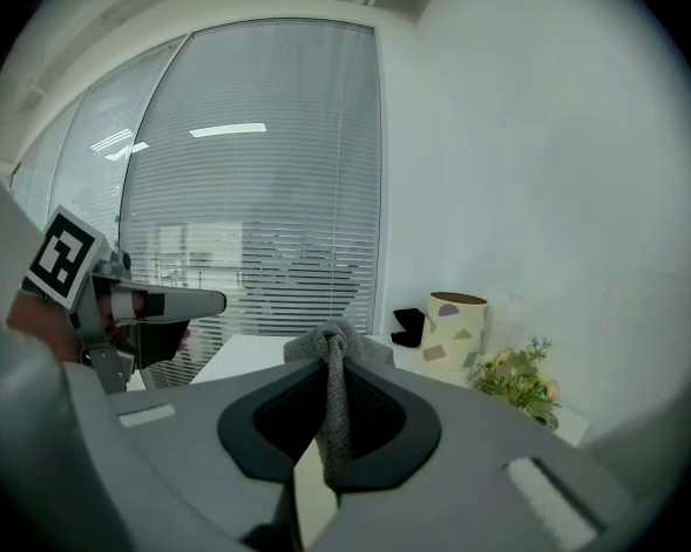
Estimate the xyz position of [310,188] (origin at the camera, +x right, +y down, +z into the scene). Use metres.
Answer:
(-0.120, -0.305, 0.569)

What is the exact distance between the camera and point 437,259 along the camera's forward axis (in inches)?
24.94

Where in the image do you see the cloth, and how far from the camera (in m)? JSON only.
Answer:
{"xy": [333, 383], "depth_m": 0.092}

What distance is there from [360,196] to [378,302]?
0.388 meters

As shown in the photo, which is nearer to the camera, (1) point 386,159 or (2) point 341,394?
(2) point 341,394

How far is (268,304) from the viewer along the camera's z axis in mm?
589

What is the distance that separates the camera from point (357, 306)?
0.651 metres

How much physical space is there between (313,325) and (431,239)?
538 mm

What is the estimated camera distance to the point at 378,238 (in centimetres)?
61.8

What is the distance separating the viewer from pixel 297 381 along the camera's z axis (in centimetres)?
7.4

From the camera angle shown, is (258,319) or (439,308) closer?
(439,308)

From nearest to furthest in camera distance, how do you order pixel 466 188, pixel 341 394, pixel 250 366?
1. pixel 341 394
2. pixel 250 366
3. pixel 466 188

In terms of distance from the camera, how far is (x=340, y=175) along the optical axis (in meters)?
0.582

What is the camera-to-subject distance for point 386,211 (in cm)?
59.6

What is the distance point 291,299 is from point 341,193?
41.4 centimetres

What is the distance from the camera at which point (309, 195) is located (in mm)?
571

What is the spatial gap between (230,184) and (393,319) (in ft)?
2.492

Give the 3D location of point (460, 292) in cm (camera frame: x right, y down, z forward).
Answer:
(42.3, 6.0, 59.1)
